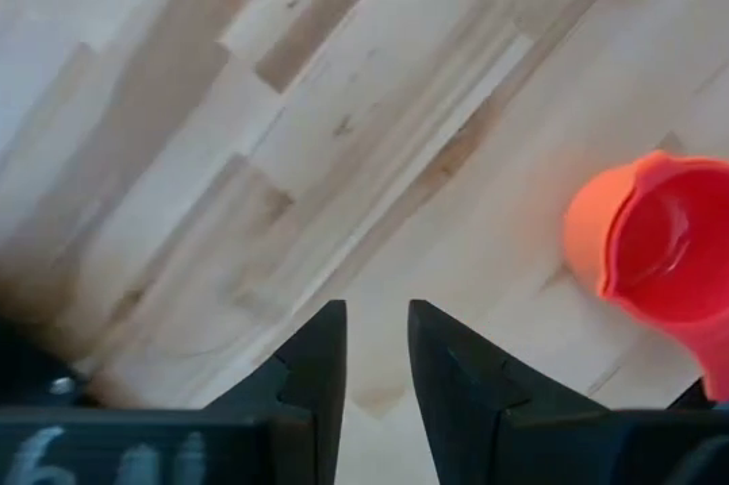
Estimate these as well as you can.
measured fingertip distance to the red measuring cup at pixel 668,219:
0.228 m
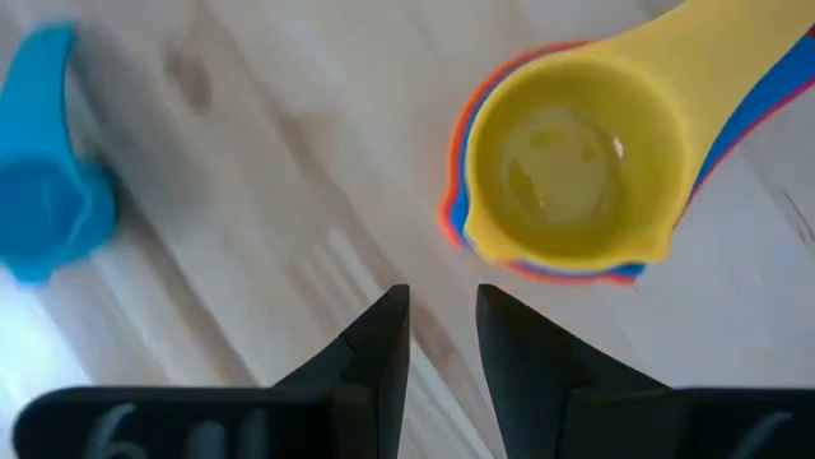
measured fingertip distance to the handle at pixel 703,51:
0.114 m
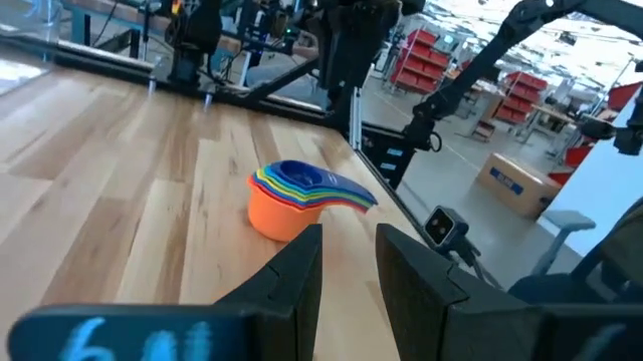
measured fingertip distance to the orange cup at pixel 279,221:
0.240 m
